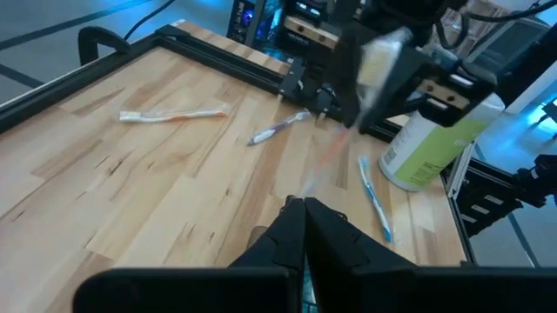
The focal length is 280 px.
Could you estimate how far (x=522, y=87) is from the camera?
53.1 centimetres

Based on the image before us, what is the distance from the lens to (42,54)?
70.53 inches

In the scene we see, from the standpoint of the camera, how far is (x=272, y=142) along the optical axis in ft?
1.766

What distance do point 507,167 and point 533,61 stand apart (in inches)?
112.18

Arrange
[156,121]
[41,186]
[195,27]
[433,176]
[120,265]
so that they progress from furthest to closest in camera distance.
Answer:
[195,27]
[433,176]
[156,121]
[41,186]
[120,265]

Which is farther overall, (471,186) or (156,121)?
(471,186)

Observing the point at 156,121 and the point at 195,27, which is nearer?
the point at 156,121

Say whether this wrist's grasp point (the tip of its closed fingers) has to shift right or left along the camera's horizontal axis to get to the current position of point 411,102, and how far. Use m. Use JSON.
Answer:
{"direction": "right", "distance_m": 0.110}

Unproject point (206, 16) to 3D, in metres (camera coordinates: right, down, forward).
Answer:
(-0.803, -1.553, 3.056)

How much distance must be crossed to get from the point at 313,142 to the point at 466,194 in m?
0.447

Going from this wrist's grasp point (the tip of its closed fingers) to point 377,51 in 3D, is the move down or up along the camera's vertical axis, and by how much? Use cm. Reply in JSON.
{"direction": "up", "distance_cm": 9.5}

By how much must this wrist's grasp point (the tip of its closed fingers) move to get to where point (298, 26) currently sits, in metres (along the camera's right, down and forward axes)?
(0.005, -0.132, 0.129)

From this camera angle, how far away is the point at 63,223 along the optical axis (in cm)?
31.5

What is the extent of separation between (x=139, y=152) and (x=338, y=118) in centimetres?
43.6

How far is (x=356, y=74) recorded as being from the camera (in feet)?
0.674

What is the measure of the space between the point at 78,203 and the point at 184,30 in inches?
20.67

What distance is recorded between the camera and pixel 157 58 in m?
0.613

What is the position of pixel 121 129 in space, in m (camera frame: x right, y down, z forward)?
(-0.248, -0.046, 0.438)

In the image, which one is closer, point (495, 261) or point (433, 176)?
point (433, 176)

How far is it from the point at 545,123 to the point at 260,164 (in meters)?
4.964

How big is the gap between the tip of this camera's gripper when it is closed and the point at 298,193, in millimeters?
360

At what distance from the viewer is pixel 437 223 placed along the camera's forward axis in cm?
52.9

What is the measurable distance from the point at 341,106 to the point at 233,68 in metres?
0.500

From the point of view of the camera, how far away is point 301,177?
49.5 centimetres

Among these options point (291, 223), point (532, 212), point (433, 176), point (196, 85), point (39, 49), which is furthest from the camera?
point (532, 212)

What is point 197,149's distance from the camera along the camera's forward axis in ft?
1.515

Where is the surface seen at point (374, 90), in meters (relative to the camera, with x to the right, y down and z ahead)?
(0.066, -0.048, 0.197)
